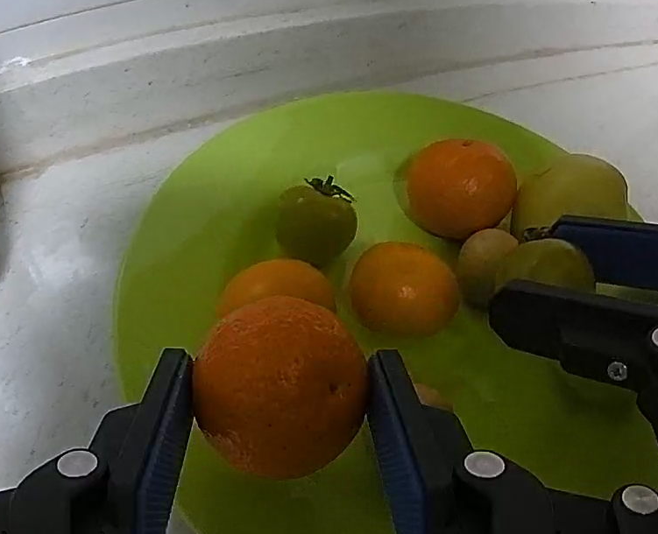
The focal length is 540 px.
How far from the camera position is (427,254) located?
6.84 inches

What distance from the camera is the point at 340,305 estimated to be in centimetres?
19.0

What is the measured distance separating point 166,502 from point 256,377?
0.030m

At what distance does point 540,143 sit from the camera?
240 mm

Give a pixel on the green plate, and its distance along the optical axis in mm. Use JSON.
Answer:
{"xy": [146, 245], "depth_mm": 173}

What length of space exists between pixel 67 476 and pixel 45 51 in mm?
187

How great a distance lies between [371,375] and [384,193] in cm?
12.0

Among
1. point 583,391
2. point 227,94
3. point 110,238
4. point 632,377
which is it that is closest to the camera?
point 632,377

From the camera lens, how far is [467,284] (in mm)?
186

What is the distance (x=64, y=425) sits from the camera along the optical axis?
152 millimetres

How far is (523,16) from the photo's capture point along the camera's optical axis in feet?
0.989

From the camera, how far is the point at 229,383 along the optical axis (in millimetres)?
103

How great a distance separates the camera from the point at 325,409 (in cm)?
10.6

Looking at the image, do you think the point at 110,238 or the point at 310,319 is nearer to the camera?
the point at 310,319

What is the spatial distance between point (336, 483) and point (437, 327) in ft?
0.199

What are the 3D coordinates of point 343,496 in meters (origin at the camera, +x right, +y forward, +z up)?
(0.005, 0.144, -0.066)

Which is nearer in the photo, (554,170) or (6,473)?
(6,473)

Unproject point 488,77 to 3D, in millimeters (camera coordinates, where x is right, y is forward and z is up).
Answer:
(100, 308, 115)
